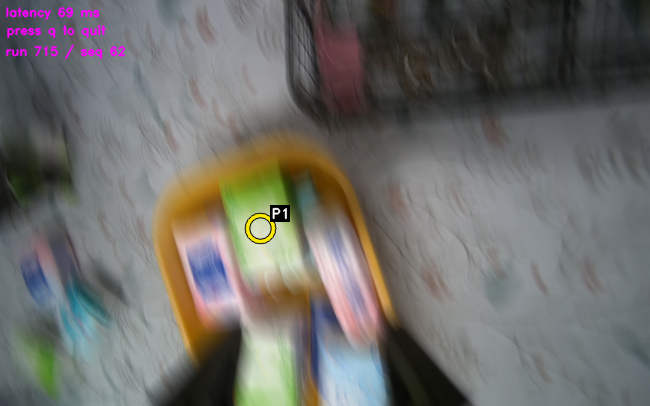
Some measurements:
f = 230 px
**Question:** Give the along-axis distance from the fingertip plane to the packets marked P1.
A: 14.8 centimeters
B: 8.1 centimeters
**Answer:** B

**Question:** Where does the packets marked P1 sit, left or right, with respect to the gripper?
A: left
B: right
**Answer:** A

